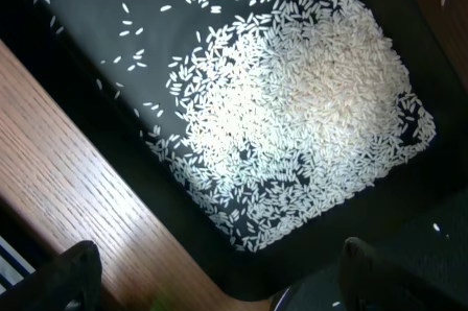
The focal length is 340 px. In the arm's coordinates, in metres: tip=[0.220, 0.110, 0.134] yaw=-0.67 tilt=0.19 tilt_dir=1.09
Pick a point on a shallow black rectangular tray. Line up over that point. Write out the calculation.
Shallow black rectangular tray: at (251, 276)
Going straight down, the gripper lands at: (225, 130)
Gap right in the picture ≈ 0.021 m
Gap up in the picture ≈ -0.104 m
Picture right, in the arm's axes = (cos(yaw), sin(yaw)) = (cos(-0.67), sin(-0.67)) = (0.784, -0.621)
Picture up, in the arm's axes = (-sin(yaw), cos(yaw)) = (0.621, 0.784)
Move = gap right · picture right + gap up · picture up = 0.021 · (0.784, -0.621) + (-0.104) · (0.621, 0.784) = (-0.048, -0.095) m
New position = tip + move = (0.220, 0.110) + (-0.048, -0.095) = (0.172, 0.015) m
Length of the move = √((-0.048)² + (-0.095)²) = 0.106 m
Lined up already (within 0.02 m)? 0.106 ≥ 0.02, so no
